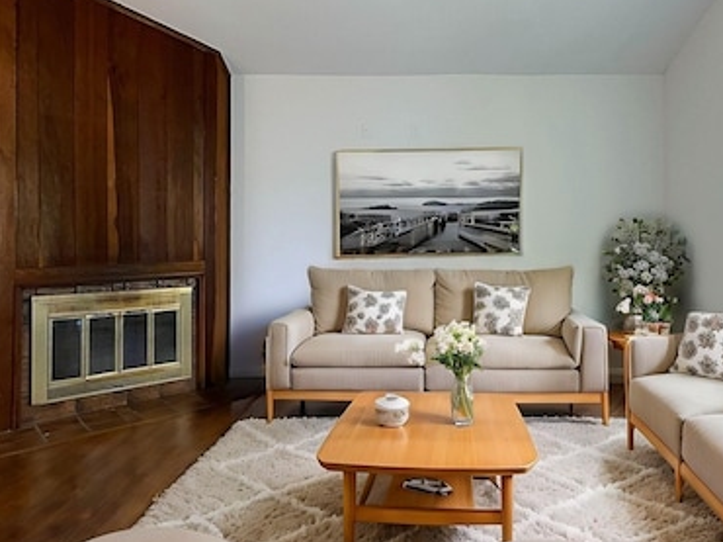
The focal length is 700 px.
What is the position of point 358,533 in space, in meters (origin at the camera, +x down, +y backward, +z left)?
(1.02, -2.90, 0.00)

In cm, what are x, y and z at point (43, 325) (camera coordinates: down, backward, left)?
(31, -454, 191)

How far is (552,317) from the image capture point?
4930 mm

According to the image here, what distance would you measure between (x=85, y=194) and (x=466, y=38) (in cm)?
279

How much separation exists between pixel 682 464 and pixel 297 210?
3.50 metres

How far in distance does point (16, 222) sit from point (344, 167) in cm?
230

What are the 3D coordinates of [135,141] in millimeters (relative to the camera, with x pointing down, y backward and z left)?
(-889, -4890, 1523)

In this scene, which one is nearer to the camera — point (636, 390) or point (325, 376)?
point (636, 390)

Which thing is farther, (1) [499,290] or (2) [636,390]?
(1) [499,290]

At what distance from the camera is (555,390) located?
4361 mm

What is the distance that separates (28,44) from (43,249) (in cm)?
124

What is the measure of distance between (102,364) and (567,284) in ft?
10.5

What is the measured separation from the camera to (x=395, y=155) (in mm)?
5514

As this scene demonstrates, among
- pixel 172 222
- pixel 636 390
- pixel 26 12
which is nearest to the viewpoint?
pixel 636 390

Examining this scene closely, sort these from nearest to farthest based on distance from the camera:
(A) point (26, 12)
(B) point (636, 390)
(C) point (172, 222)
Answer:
(B) point (636, 390) → (A) point (26, 12) → (C) point (172, 222)

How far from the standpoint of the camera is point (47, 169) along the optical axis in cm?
447

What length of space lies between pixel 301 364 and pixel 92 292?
4.71 ft

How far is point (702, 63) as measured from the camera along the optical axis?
15.0ft

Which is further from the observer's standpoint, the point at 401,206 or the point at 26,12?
the point at 401,206

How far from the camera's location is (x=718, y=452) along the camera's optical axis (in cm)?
258

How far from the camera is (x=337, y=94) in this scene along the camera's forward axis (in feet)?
18.2

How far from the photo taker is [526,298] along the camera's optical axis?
4.92 meters

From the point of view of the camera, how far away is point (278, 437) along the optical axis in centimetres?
418
